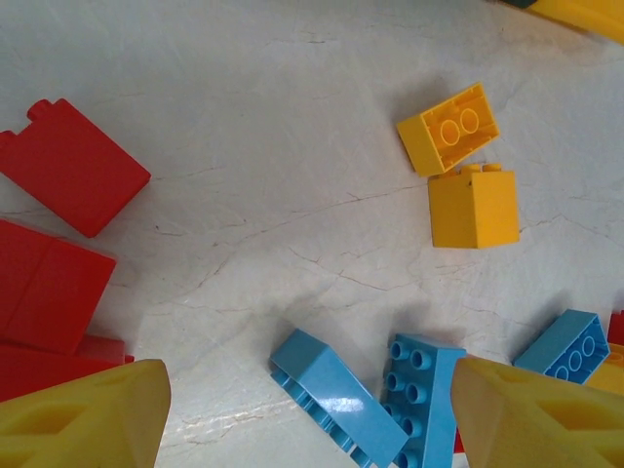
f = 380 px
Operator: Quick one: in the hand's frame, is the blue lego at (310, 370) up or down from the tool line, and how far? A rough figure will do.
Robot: Down by 4 cm.
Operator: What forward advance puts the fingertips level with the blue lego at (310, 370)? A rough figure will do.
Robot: 4 cm.
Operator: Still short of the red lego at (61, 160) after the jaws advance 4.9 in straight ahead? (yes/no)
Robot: No.
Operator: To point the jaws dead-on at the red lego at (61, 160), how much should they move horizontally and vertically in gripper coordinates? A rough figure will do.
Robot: Left by 8 cm, then up by 4 cm.
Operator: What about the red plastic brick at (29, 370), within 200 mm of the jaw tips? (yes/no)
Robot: Yes.
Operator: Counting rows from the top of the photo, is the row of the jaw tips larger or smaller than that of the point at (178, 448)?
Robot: Smaller.
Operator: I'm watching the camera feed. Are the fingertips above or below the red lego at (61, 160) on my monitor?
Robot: Below.
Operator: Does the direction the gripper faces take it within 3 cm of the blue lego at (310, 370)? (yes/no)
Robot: No.
